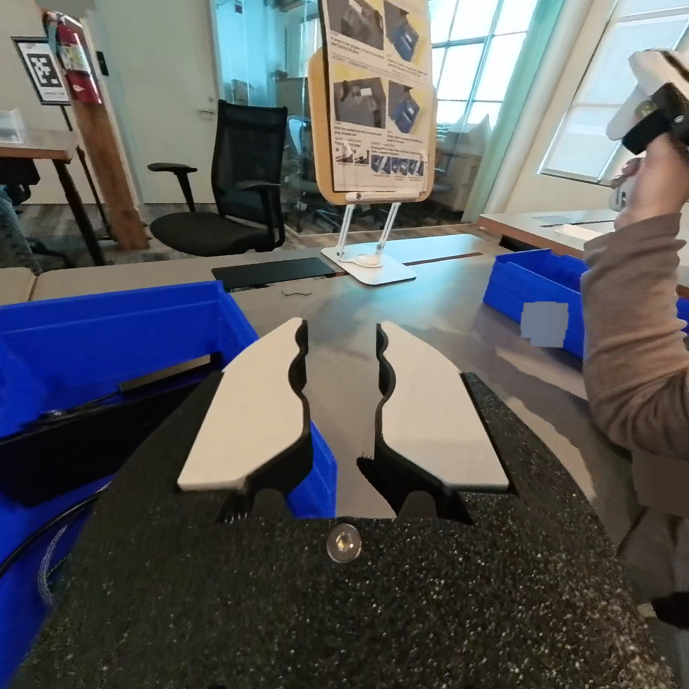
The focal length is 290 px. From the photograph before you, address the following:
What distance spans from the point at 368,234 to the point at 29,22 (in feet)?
10.29

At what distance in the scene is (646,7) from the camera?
110.83 inches

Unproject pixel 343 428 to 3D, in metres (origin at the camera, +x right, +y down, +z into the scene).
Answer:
(-0.001, 0.096, 0.330)

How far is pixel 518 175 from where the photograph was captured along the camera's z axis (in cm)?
399.0

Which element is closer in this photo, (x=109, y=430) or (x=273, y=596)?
(x=273, y=596)

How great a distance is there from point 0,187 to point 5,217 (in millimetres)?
168

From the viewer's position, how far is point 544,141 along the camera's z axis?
3.69 metres

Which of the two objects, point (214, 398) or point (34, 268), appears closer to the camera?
point (214, 398)

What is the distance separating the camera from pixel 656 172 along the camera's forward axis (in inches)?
11.81

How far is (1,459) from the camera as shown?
0.639 feet

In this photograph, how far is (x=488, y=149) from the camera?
386.4cm

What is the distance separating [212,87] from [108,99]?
3.159 feet

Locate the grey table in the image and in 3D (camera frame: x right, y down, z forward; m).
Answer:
(429, 309), at (0.171, -0.071, 0.584)

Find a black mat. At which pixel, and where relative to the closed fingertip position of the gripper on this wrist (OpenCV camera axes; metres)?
(272, 272), offset (-0.157, -0.148, 0.487)

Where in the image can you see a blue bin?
(112,335)

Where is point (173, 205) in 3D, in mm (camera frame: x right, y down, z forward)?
(-1974, -1609, 3336)

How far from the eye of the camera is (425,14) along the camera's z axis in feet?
1.91

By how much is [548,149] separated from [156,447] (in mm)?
5119

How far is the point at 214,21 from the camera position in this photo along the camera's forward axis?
8.740 ft
